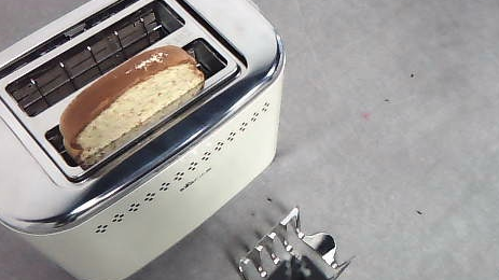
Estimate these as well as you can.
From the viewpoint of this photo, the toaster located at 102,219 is 34.9 cm away.
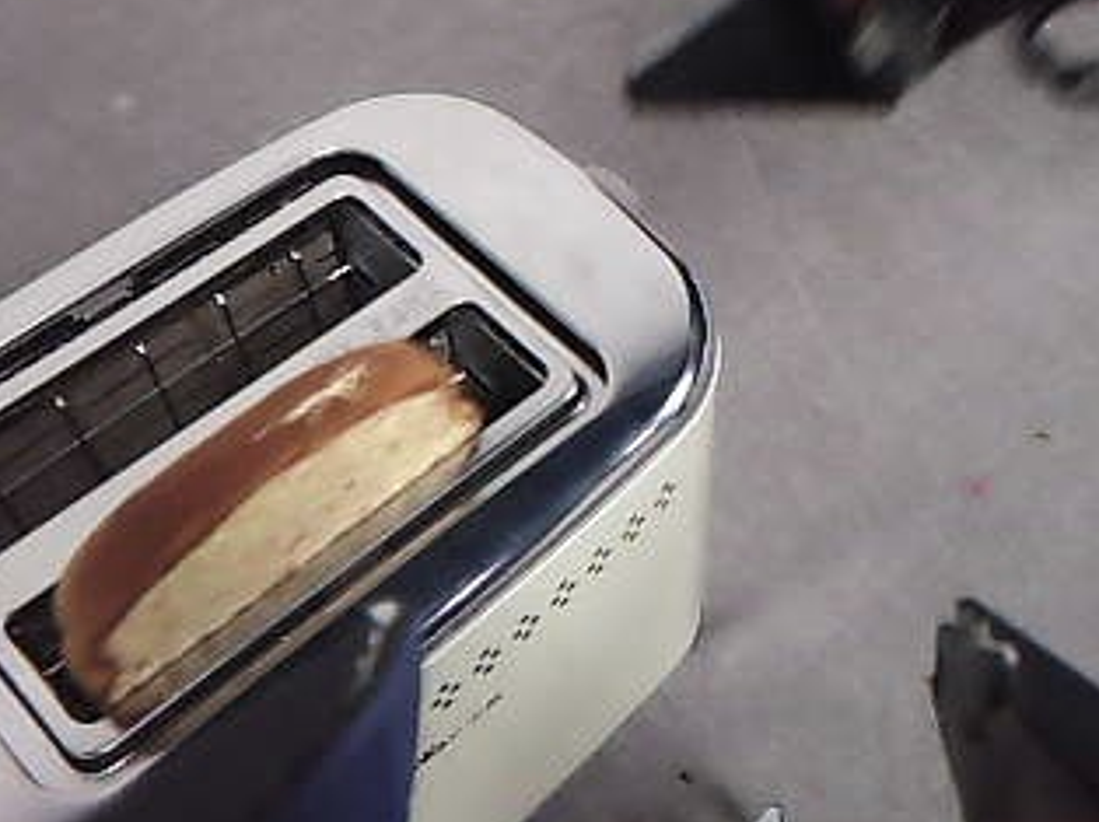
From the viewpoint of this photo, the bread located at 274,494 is 34.2 cm away.
